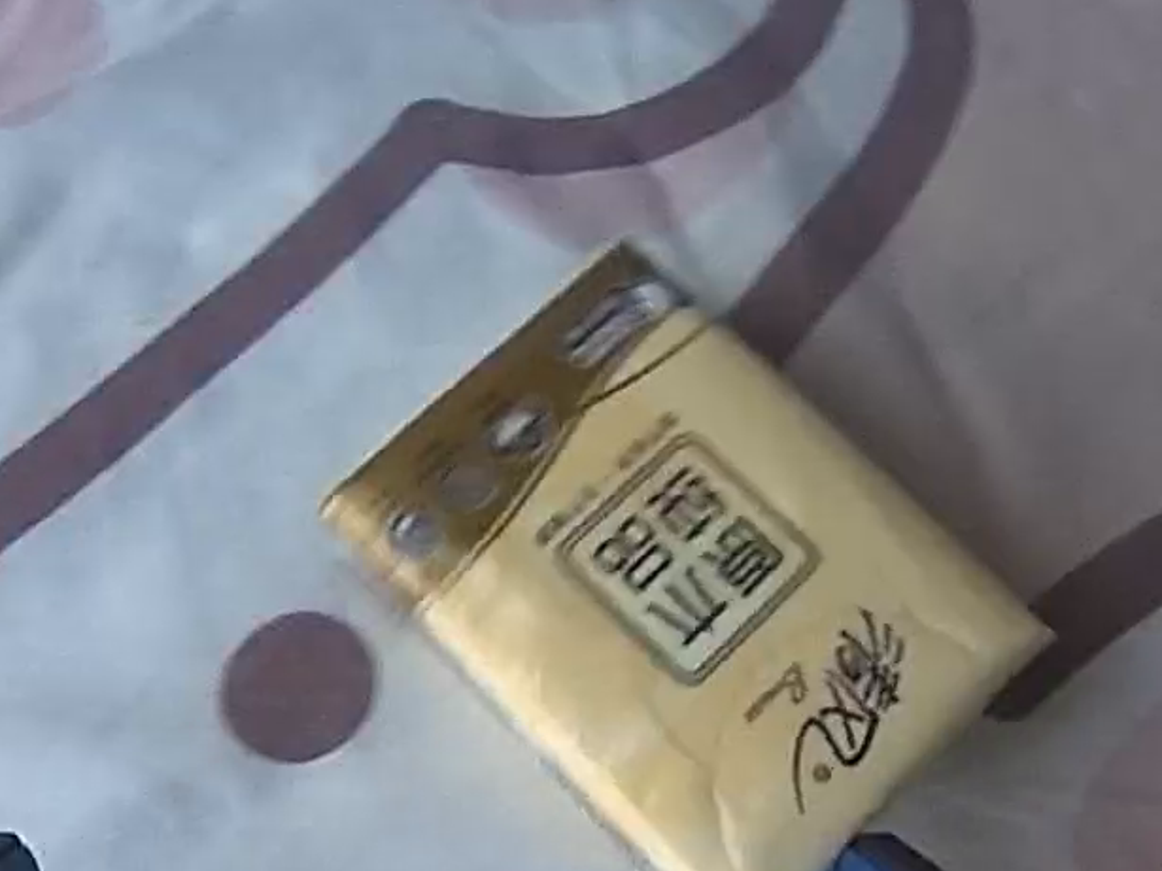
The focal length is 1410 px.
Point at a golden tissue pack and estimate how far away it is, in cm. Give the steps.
Location: (684, 586)
Edge pixels: (481, 363), (885, 798)
Span in pixels = √((885 − 481)² + (798 − 363)²) = 594 px
True span ≈ 7.4 cm
Distance from the camera = focal length × true span ÷ span in pixels = 1410 × 7.4 ÷ 594 = 17.6 cm
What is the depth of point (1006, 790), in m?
0.172
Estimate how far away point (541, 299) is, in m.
0.200
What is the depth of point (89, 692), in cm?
18.6
